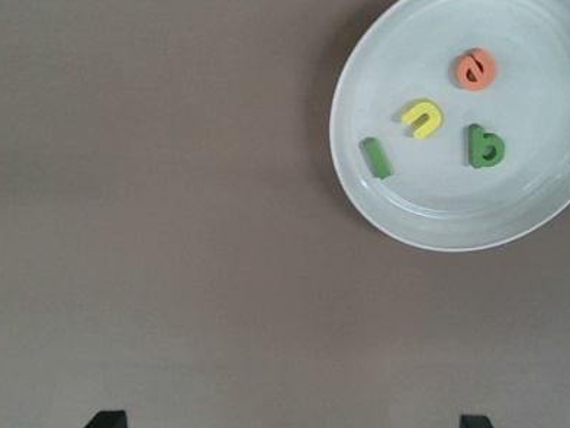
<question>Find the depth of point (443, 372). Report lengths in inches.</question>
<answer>Close to 19.9 inches.</answer>
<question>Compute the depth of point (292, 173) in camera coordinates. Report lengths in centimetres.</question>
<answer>I'd estimate 41.1 centimetres.</answer>
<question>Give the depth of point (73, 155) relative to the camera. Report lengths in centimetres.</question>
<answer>40.5 centimetres or so.</answer>
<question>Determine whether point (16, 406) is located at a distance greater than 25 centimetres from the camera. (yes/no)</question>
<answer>Yes.</answer>
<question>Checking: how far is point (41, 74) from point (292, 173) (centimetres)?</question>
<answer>17.7 centimetres or so.</answer>
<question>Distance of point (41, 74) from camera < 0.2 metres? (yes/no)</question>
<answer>No.</answer>
